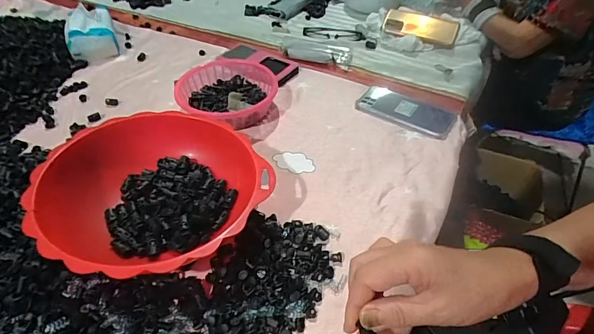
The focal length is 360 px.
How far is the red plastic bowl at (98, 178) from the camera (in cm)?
43.7
